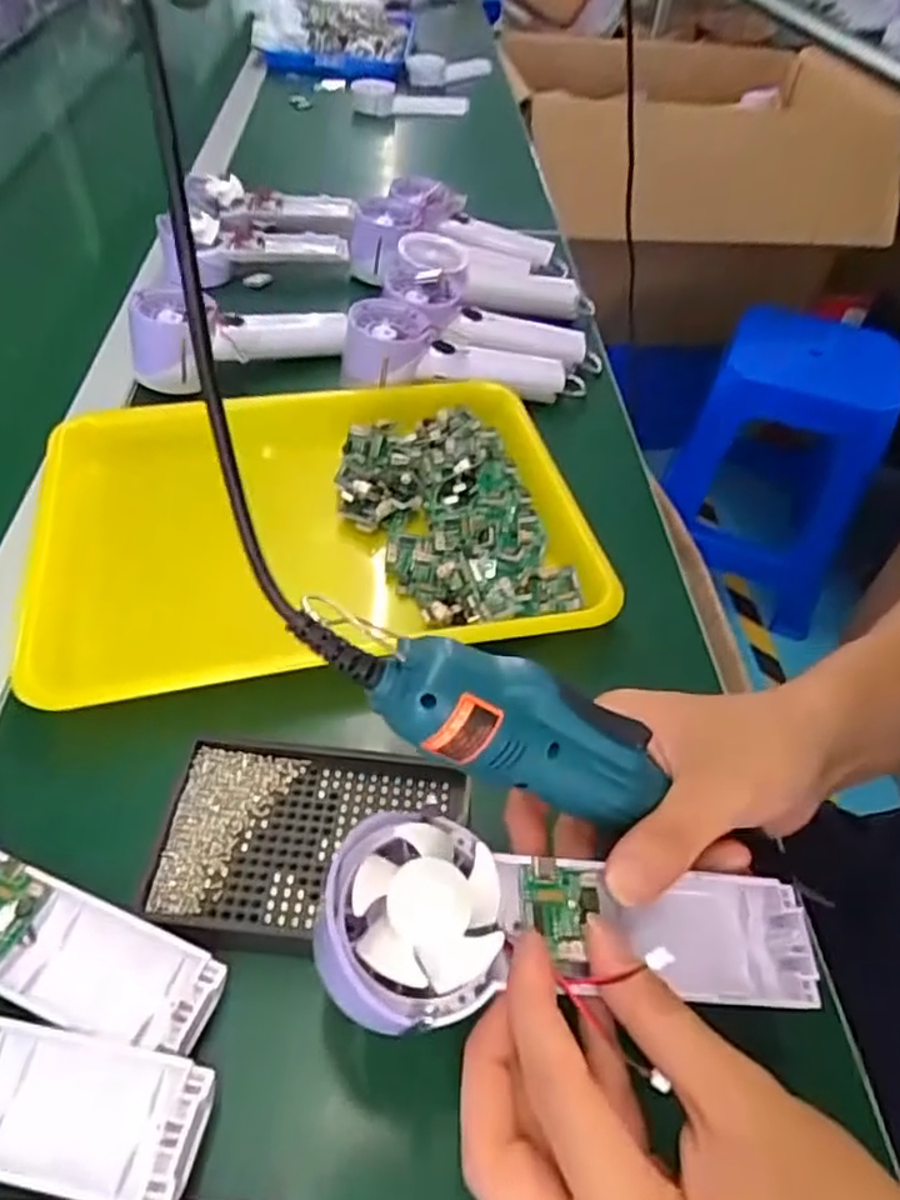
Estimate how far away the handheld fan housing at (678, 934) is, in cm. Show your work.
Edges: (313, 928), (799, 899)
True span ~ 16.6 cm
Span in the image = sqrt((799 - 313)**2 + (928 - 899)**2) = 487 px
Focal length ~ 750 px
Distance from the camera = focal length * true span / span in the image = 750 * 16.6 / 487 = 25.6 cm
